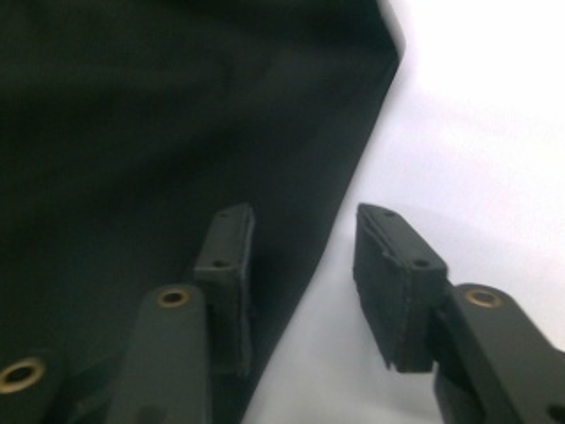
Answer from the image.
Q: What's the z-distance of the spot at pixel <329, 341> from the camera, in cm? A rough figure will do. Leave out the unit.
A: 13
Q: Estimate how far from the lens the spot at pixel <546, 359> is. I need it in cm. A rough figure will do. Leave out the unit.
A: 6
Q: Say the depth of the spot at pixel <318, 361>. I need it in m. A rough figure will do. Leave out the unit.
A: 0.13
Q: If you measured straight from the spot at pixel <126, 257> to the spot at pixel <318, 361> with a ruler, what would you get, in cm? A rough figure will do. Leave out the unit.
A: 8
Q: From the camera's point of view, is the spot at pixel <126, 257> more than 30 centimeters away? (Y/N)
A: N
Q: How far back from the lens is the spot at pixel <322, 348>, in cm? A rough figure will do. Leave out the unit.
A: 13
